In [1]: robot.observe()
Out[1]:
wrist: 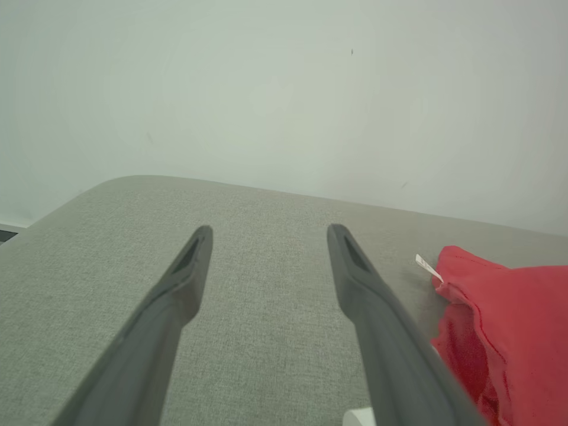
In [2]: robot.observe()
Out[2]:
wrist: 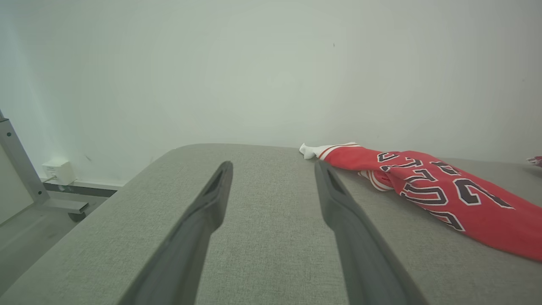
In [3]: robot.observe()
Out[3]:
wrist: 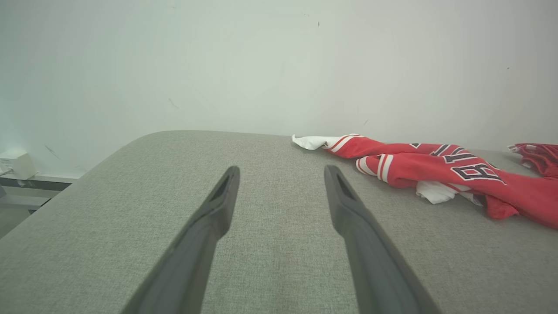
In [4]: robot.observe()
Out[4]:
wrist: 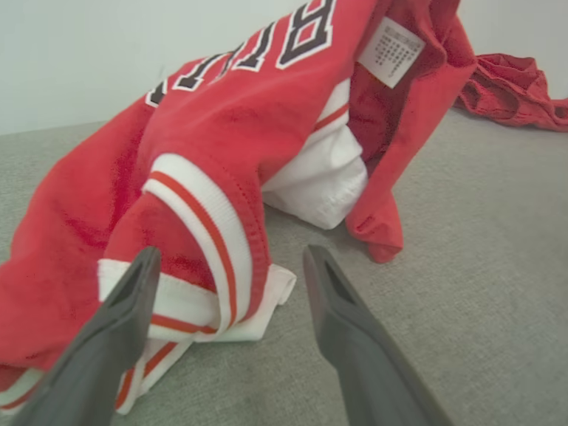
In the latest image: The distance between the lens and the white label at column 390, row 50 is 0.19 metres.
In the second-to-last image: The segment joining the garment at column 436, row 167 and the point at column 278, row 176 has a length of 0.21 metres.
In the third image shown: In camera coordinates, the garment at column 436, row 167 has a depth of 0.27 metres.
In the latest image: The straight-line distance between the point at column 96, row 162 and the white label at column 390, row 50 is 0.15 metres.
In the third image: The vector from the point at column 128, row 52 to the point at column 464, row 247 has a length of 0.80 metres.
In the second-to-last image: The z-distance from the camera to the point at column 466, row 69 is 0.57 metres.
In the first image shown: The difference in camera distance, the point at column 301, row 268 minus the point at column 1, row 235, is -0.39 metres.
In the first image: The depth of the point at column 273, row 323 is 0.24 metres.
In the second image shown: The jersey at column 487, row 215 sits 0.24 metres from the camera.
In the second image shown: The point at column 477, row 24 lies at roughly 0.50 metres from the camera.
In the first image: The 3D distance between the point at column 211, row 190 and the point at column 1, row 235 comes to 0.69 metres.
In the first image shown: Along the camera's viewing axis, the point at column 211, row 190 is 0.46 metres out.
